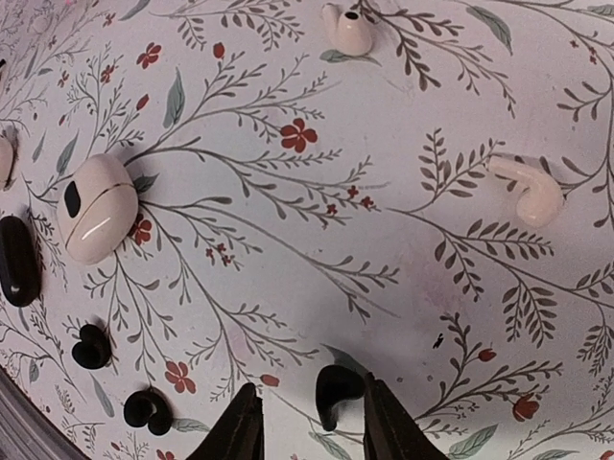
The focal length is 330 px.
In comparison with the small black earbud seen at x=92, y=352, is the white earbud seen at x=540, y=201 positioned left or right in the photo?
right
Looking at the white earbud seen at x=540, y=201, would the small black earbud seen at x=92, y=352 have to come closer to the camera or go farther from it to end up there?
closer
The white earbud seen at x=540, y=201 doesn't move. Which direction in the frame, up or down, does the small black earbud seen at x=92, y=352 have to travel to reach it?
up
